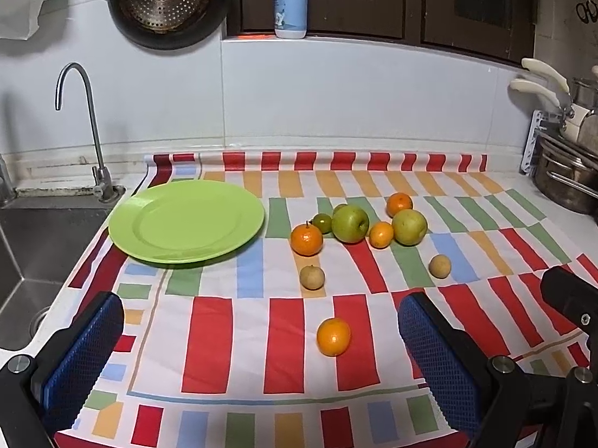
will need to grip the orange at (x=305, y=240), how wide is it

about 4.1 centimetres

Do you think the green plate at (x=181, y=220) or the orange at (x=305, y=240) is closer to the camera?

the orange

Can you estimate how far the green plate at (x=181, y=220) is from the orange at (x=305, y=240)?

about 18.6 centimetres

